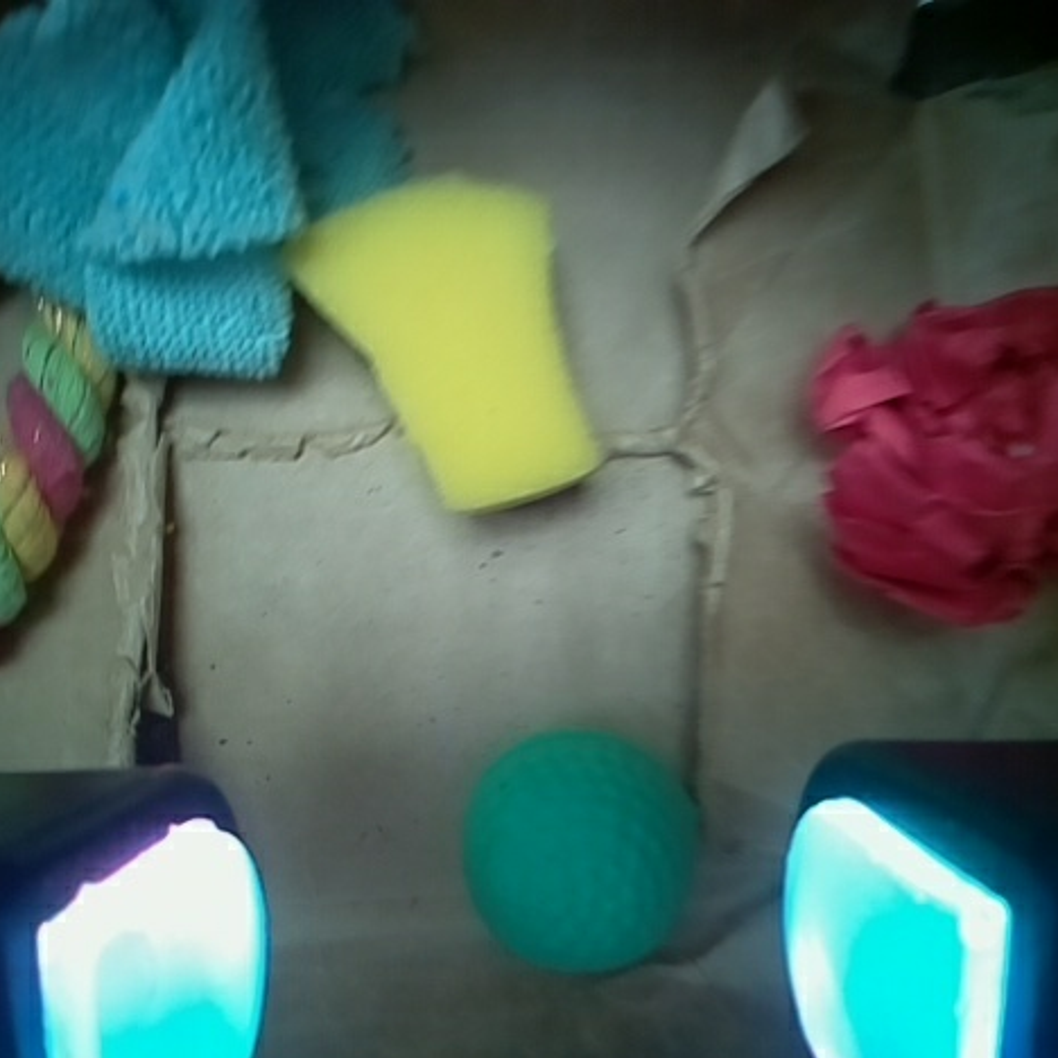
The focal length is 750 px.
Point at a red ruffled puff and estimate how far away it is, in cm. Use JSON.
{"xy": [1000, 453], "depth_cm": 10.3}
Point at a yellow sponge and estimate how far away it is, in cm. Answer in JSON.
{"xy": [457, 340], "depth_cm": 11.9}
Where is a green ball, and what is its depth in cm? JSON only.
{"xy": [582, 851], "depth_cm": 11.5}
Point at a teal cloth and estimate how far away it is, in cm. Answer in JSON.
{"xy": [154, 184], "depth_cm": 10.2}
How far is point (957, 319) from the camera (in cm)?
12.3
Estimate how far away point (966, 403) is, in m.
0.117
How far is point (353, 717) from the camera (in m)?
0.147
